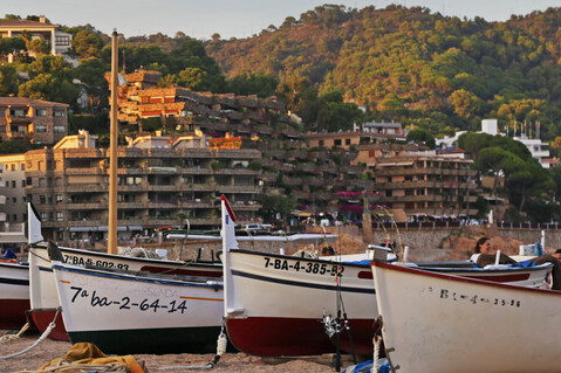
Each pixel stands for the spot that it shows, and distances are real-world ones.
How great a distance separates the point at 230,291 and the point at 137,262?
129 inches

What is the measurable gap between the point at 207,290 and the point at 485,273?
4324 mm

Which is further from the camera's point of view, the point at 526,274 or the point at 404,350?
the point at 526,274

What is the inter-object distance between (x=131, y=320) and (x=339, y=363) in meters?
3.95

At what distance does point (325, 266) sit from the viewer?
15035 millimetres

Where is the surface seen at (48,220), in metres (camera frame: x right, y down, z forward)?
(-16.68, 2.44, 76.47)

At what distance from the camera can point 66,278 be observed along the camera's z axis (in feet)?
53.2

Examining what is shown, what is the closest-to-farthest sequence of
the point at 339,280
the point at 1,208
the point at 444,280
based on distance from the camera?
the point at 444,280
the point at 339,280
the point at 1,208

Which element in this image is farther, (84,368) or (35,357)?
(35,357)

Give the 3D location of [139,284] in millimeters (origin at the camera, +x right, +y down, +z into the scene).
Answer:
(-2158, 1511, 16343)

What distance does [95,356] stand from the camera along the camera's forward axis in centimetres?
1385

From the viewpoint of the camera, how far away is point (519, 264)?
633 inches

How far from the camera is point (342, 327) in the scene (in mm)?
15209

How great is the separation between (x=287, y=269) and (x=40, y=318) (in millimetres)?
5959

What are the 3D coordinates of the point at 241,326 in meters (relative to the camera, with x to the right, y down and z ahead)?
(-0.54, 1.96, 14.88)

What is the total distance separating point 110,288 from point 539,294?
711cm

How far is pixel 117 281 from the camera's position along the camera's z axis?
1622 cm

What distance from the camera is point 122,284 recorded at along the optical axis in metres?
16.3

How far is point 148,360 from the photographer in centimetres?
1554

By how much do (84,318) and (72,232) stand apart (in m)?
62.2

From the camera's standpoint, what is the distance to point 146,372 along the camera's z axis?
13.6 meters

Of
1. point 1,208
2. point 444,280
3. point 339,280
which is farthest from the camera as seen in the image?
point 1,208

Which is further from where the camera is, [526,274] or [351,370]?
[526,274]
